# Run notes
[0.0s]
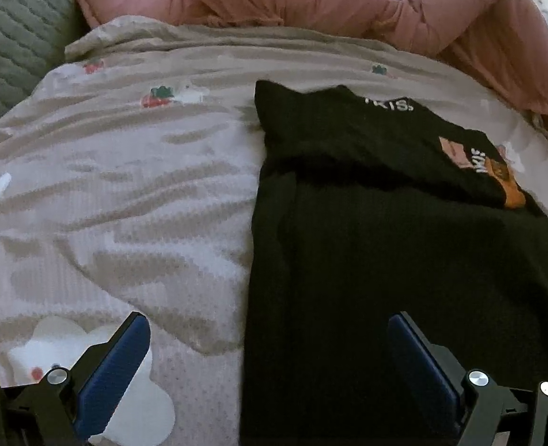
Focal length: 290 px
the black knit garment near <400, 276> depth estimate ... 7.3 in
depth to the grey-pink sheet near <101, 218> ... 8.0 in
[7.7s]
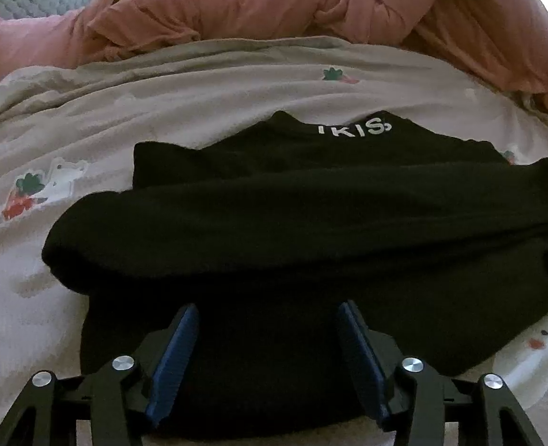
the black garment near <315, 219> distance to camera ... 5.8 in
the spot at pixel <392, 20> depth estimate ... 16.7 in
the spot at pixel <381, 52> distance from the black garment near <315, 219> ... 19.4 in
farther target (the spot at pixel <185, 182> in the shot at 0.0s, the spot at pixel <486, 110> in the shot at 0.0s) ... The spot at pixel <486, 110> in the shot at 0.0s
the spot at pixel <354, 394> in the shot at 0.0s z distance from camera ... 5.3 in
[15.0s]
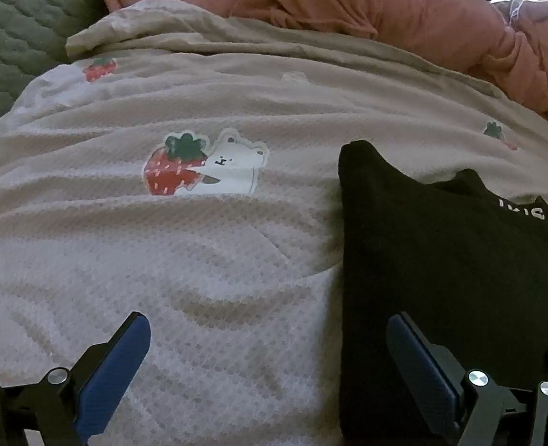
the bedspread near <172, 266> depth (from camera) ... 6.3 in
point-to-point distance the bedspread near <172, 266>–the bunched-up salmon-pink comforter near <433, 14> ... 20.5 in
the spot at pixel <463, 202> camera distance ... 8.6 in
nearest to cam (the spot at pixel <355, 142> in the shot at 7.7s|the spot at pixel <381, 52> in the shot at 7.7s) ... The spot at pixel <355, 142> in the shot at 7.7s
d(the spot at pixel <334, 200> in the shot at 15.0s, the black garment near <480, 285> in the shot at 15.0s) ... 4.8 in
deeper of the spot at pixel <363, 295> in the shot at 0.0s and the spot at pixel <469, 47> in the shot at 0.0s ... The spot at pixel <469, 47> in the shot at 0.0s
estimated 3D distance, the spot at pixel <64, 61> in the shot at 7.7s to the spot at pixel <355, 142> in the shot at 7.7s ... 21.5 in
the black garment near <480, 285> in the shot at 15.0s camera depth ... 6.1 in
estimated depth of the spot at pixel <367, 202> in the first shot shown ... 9.1 in
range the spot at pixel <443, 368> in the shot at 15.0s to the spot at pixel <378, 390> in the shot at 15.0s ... 2.1 in
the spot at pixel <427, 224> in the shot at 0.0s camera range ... 8.5 in
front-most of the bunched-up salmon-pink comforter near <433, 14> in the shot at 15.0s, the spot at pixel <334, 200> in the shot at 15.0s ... The spot at pixel <334, 200> in the shot at 15.0s
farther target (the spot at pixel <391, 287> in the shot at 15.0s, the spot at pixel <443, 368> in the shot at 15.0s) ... The spot at pixel <391, 287> in the shot at 15.0s
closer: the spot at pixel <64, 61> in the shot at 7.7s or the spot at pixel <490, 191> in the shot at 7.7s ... The spot at pixel <490, 191> in the shot at 7.7s
